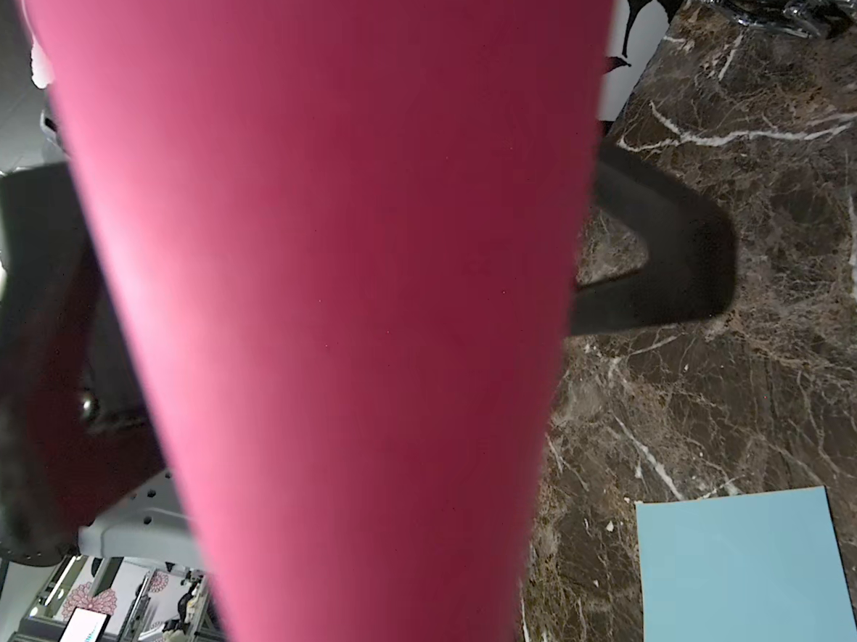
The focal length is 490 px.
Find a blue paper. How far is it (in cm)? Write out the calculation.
Pixel: (747, 599)
Opposite edges: (643, 594), (846, 584)
Size in pixels = sqrt((846 - 643)^2 + (594 - 584)^2) = 203 px
Real size ≈ 11.2 cm
Depth = focal length * real size / size in pixels = 490 * 11.2 / 203 = 27.0 cm
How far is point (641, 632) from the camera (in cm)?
29.7
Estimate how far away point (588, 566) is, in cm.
35.5
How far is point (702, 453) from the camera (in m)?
0.305
